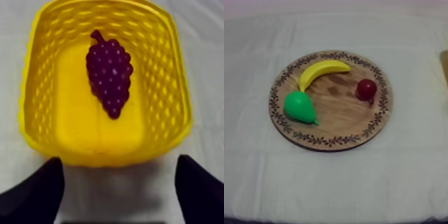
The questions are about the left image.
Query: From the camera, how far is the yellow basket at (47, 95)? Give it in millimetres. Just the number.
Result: 299
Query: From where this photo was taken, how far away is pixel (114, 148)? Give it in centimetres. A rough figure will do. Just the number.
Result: 32
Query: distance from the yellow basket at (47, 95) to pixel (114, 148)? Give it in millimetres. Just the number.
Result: 116
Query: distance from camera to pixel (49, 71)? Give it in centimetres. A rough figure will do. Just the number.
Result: 31
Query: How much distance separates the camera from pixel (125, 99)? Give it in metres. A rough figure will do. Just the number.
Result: 0.31
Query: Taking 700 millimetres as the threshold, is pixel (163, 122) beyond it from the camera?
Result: no
